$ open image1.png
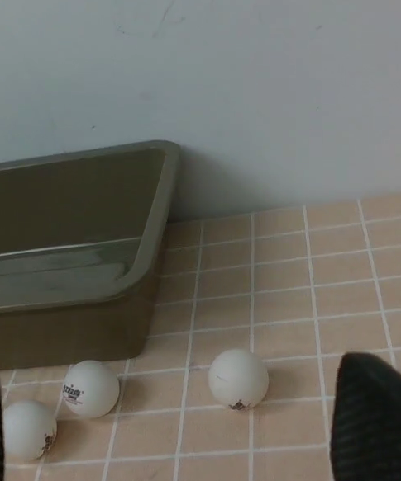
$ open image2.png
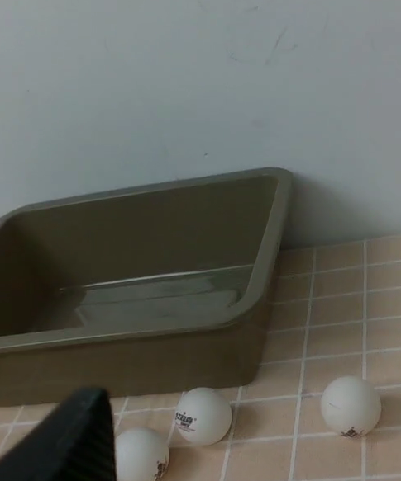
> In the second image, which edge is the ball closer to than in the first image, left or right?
right
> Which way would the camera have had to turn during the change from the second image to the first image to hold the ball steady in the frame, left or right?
left
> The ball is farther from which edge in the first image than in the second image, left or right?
right
